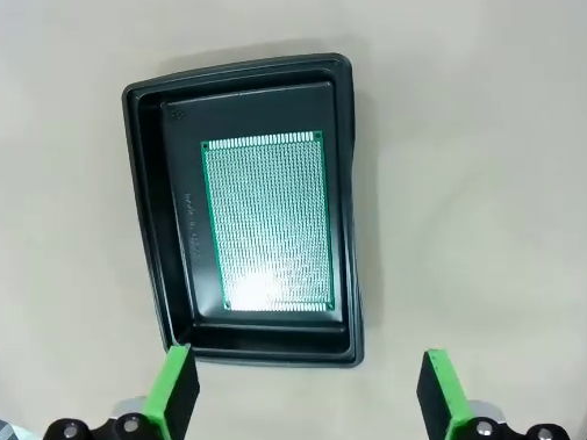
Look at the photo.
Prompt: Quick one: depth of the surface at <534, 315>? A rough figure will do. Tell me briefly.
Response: About 25cm from the camera.

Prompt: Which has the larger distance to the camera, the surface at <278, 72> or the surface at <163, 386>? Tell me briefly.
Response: That would be the surface at <278, 72>.

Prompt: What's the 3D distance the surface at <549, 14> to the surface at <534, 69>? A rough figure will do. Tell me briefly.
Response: Close to 4cm.

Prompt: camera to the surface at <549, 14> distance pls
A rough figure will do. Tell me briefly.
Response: I'd estimate 20cm.

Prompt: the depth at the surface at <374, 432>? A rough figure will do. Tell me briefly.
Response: It's 30cm away.

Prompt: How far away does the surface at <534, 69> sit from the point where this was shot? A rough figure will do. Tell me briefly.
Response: The surface at <534, 69> sits about 21cm away.

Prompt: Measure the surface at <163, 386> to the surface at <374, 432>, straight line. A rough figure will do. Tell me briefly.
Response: About 25cm, straight-line.

